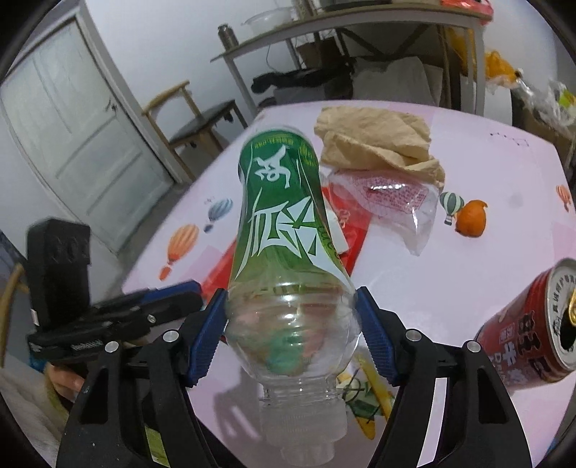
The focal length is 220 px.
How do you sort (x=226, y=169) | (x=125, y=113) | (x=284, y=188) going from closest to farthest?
(x=284, y=188)
(x=226, y=169)
(x=125, y=113)

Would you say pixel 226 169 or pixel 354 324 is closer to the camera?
pixel 354 324

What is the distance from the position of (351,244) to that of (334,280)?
11.2cm

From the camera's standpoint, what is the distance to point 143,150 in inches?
51.46

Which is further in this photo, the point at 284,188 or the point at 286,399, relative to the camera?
the point at 284,188

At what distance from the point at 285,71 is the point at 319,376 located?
1670 mm

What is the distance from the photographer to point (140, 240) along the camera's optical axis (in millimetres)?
1320

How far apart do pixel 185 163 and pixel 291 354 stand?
4.885 feet

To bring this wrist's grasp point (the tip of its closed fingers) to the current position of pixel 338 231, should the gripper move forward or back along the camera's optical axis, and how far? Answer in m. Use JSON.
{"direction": "forward", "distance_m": 0.052}

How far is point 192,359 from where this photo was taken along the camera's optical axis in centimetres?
6.2

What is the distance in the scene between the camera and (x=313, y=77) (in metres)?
0.86

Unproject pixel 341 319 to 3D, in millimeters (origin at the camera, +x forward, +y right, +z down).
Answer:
(84, 19, 34)

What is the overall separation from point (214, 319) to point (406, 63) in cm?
132.7

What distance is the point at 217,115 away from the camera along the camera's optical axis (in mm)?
1058

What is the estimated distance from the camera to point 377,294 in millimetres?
164

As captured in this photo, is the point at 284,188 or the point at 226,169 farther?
the point at 226,169

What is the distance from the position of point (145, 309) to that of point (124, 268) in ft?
5.18

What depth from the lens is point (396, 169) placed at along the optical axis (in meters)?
0.18

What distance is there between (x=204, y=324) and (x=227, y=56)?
1.19m

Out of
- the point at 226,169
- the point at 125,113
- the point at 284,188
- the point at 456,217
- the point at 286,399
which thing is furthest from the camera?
the point at 125,113

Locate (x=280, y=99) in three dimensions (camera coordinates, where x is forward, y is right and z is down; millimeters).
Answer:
(1005, -71, -722)

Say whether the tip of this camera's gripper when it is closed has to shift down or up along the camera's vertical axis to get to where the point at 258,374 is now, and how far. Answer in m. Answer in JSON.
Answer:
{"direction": "down", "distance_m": 0.022}

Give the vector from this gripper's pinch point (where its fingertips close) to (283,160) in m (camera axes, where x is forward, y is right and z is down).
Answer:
(0.012, -0.009, -0.087)

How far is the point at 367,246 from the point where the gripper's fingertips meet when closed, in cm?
9.6

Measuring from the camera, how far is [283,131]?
159 mm

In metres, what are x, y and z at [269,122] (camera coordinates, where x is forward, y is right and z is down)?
(0.478, -0.059, -0.274)

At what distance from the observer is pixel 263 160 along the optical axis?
14.2 centimetres
